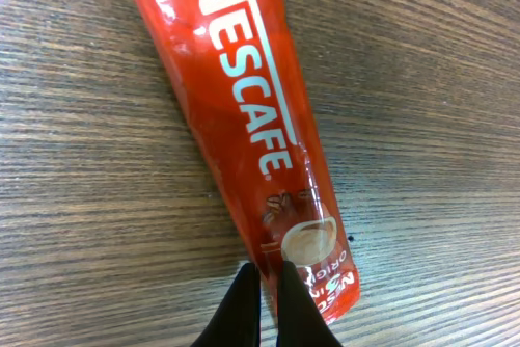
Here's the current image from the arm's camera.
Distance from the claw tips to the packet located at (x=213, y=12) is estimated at 0.070 metres.
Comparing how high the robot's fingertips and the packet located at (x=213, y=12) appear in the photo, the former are lower.
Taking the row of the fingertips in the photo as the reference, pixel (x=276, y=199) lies above it.
